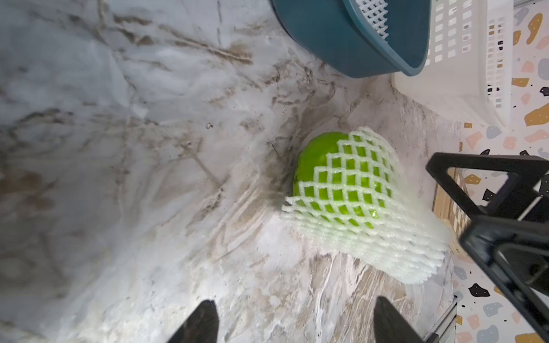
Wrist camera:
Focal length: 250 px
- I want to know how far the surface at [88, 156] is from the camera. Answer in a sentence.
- The z-distance from the camera to the surface at [88, 156] is 11.7 centimetres.
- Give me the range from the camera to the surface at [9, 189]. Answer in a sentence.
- The camera is separated from the surface at [9, 189] by 10.3 centimetres.
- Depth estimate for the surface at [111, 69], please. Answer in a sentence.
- Measured from the camera, the surface at [111, 69] is 12.2 centimetres away.
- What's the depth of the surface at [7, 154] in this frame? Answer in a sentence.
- The z-distance from the camera to the surface at [7, 154] is 10.2 centimetres.
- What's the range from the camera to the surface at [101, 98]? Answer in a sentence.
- In this image, the depth of the surface at [101, 98] is roughly 12.0 centimetres.
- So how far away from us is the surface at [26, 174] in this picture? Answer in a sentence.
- Along the camera's viewing axis, the surface at [26, 174] is 10.6 centimetres out.
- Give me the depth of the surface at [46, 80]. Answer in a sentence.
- From the lens, the surface at [46, 80] is about 10.8 centimetres away.
